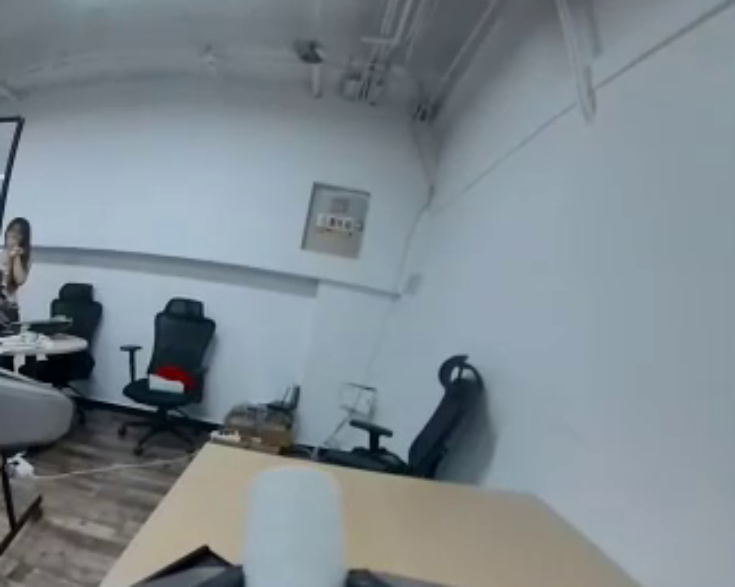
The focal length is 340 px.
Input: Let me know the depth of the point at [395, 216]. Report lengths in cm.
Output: 312.3 centimeters.
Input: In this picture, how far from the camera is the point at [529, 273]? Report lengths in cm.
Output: 142.9 centimeters.
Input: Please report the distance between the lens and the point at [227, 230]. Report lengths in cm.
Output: 284.3 centimeters.
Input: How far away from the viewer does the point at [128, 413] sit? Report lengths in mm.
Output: 2616 millimeters.
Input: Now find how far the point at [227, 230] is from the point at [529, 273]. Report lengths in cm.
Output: 235.8 centimeters.
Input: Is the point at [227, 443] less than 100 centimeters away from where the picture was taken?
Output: No.
